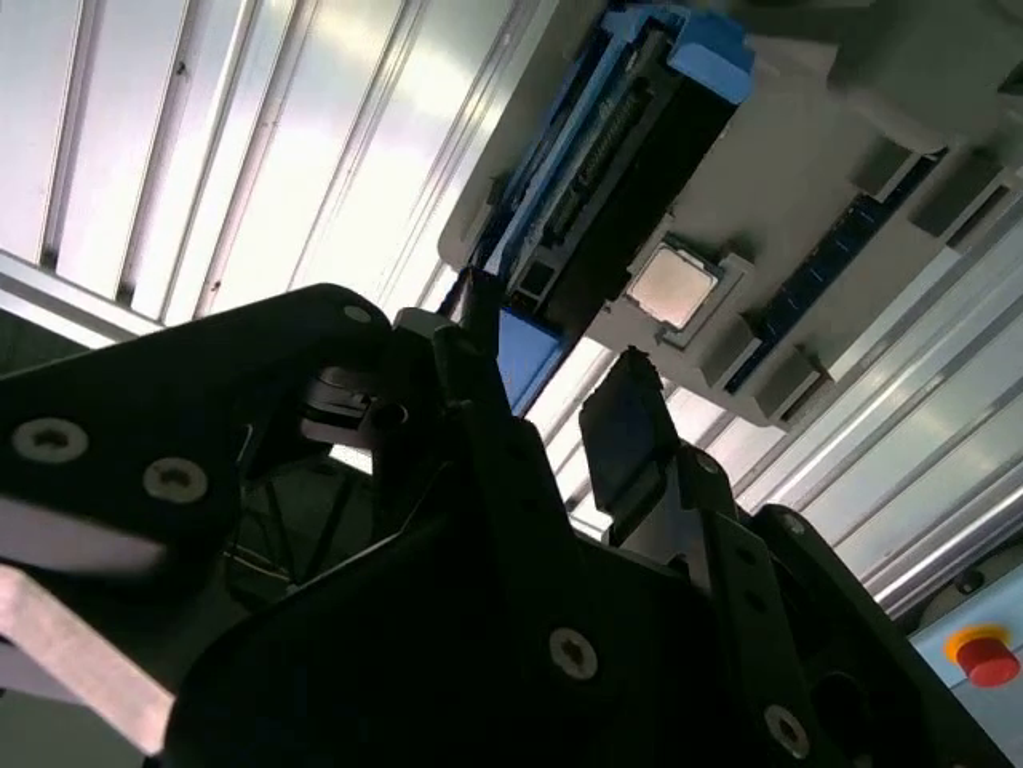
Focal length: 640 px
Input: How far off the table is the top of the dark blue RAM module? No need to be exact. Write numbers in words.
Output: three centimetres
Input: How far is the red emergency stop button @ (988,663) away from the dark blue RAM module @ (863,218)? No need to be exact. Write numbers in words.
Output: twenty-eight centimetres
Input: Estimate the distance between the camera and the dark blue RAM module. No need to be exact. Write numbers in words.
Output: twenty-seven centimetres
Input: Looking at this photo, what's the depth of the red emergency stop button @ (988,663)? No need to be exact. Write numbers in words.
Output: thirty-six centimetres
